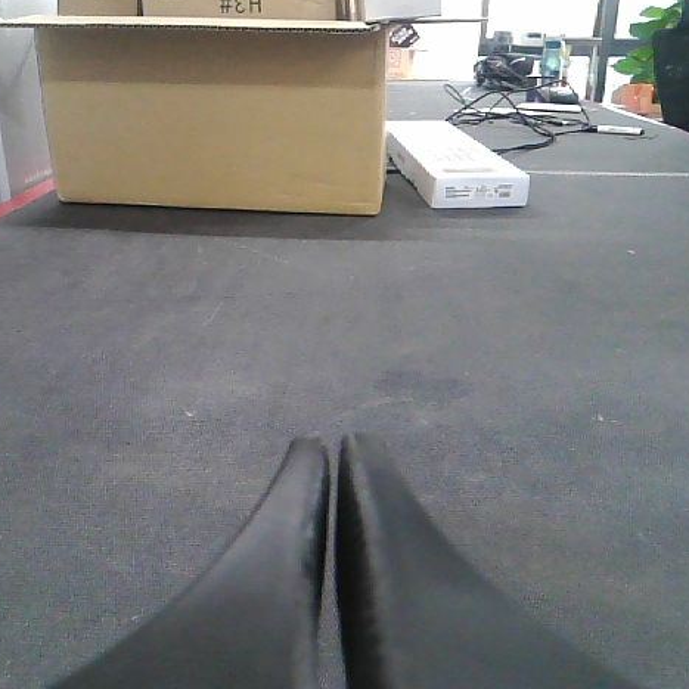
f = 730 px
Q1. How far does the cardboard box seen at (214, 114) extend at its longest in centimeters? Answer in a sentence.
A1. Taking its longest dimension, the cardboard box seen at (214, 114) measures about 44.6 centimeters.

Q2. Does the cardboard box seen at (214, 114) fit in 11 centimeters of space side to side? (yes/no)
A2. No

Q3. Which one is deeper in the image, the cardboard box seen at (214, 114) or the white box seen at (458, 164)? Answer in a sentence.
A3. Of the white box seen at (458, 164) and the cardboard box seen at (214, 114), the one sitting further away is the white box.

